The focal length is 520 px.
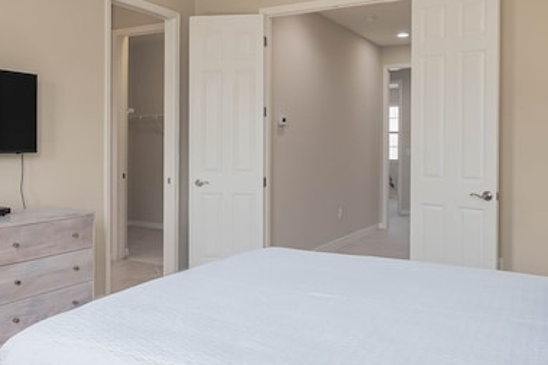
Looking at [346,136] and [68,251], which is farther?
[346,136]

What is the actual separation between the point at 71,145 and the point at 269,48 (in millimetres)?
1882

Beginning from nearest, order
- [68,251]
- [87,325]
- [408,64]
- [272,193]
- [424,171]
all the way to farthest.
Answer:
[87,325] → [68,251] → [424,171] → [272,193] → [408,64]

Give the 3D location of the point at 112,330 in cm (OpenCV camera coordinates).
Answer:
(-44, 40, 143)

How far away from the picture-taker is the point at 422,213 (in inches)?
148

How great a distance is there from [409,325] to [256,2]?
11.7 feet

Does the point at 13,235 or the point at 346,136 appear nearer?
the point at 13,235

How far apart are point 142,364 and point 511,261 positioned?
10.1 feet

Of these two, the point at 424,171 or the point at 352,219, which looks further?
the point at 352,219

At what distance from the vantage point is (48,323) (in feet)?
4.91

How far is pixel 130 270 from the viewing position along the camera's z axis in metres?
5.02

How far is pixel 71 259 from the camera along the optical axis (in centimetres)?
309

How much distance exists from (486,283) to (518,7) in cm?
230

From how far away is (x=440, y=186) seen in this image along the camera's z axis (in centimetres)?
368

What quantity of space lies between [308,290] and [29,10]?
2589 mm

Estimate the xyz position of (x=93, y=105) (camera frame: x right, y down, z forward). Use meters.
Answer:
(-1.32, -0.57, 3.70)

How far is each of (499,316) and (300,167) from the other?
151 inches

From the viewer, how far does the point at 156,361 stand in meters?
1.26

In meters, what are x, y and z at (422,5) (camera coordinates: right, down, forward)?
(1.07, -1.28, 3.68)

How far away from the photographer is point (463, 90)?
3.55 meters

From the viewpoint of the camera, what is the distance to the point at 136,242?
21.1 ft

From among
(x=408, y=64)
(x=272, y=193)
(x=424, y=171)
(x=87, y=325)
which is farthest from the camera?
(x=408, y=64)

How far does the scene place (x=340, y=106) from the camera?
20.7 feet
